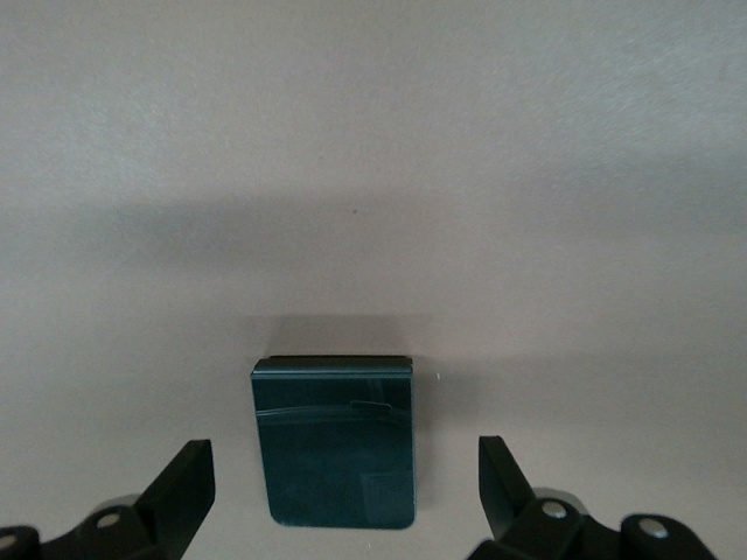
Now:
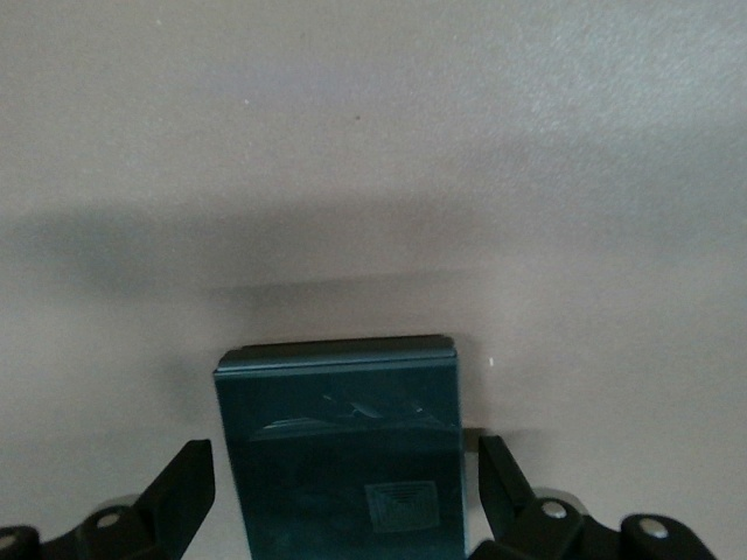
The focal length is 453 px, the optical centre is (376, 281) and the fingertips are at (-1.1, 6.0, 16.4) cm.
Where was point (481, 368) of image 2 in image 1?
[431, 380]
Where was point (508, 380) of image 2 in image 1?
[450, 391]
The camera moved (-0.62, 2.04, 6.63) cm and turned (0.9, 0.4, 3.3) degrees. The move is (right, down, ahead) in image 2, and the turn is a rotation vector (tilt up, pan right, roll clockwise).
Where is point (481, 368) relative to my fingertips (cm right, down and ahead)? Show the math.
In image 1: (431, 380)
Lens distortion: small
Without the rotation = (431, 380) rotated by (-0.9, -0.4, -3.3) degrees = (434, 384)
Disparity in x = 434 - 481 = -47 px
Pixels from centre = 434 - 376 = 58 px
Depth = (focal length * move right - pixels from centre * move ahead) / disparity = (453 * (-0.62) - 58 * 6.63) / (-47) = (-280.86 - 384.54) / (-47) = -665.4 / (-47) = 14.2 cm
Right of the camera = (x - centre x) * depth / focal length = (481 - 376) * 14.2 / 453 = 3.3 cm
Down from the camera = (y - centre y) * depth / focal length = (368 - 281) * 14.2 / 453 = 2.7 cm
Offset = (right, down, depth) - fingertips = (3.3, 2.7, 14.2) - (-1.1, 6.0, 16.4) = (4.4, -3.3, -2.2) cm
If I closed now, would that point be between the fingertips? no
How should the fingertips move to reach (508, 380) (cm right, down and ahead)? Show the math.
In image 1: (450, 391)
Lens distortion: small
Without the rotation = (450, 391) rotated by (-0.9, -0.4, -3.3) degrees = (453, 394)
Disparity in x = 453 - 508 = -55 px
Pixels from centre = 453 - 376 = 77 px
Depth = (focal length * move right - pixels from centre * move ahead) / disparity = (453 * (-0.62) - 77 * 6.63) / (-55) = (-280.86 - 510.51) / (-55) = -791.37 / (-55) = 14.4 cm
Right of the camera = (x - centre x) * depth / focal length = (508 - 376) * 14.4 / 453 = 4.2 cm
Down from the camera = (y - centre y) * depth / focal length = (380 - 281) * 14.4 / 453 = 3.1 cm
Offset = (right, down, depth) - fingertips = (4.2, 3.1, 14.4) - (-1.1, 6.0, 16.4) = (5.3, -2.9, -2.0) cm
If I closed now, would that point be between the fingertips? no
